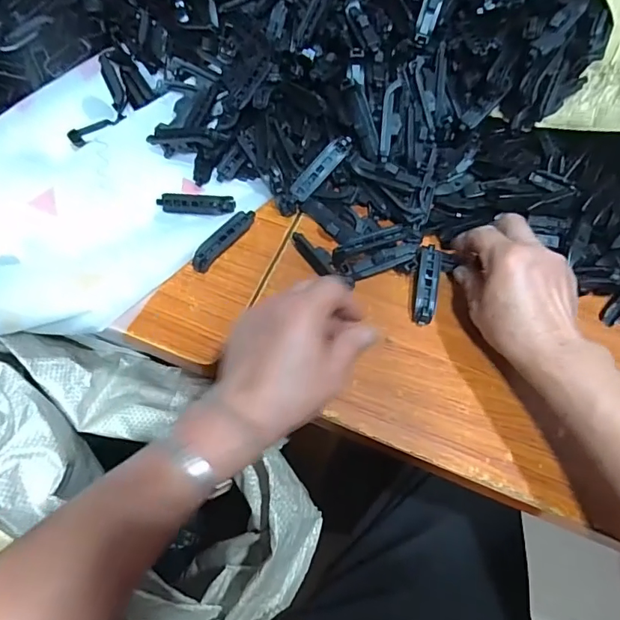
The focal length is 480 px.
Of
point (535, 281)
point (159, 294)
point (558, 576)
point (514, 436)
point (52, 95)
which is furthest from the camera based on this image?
point (558, 576)

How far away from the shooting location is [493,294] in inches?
13.95

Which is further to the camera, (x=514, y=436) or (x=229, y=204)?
(x=229, y=204)

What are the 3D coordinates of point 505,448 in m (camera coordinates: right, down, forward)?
(0.155, 0.110, 0.382)

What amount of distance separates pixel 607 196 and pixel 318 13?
323 mm

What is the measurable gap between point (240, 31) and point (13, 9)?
23.0cm

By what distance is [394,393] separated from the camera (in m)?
0.398

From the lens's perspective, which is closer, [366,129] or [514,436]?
[514,436]

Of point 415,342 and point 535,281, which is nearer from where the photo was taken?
point 535,281

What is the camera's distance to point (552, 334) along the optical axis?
33.5cm

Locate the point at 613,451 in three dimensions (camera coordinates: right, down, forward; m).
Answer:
(0.185, 0.086, 0.293)

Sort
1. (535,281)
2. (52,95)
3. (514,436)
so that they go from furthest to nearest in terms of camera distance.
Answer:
1. (52,95)
2. (514,436)
3. (535,281)

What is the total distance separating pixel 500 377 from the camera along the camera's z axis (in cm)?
41.4

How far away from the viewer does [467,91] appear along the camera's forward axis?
470 mm

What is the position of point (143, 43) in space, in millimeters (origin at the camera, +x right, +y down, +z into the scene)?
(-181, -290, 523)

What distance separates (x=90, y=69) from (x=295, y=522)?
49.4 cm

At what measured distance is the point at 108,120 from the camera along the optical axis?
1.623 feet

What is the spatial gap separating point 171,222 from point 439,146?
27.8cm

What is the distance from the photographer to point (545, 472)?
0.375 metres

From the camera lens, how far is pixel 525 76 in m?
0.443

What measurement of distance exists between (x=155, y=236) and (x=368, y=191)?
0.685 feet

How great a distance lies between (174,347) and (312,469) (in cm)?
32.5

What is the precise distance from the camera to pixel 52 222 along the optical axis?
43.1cm
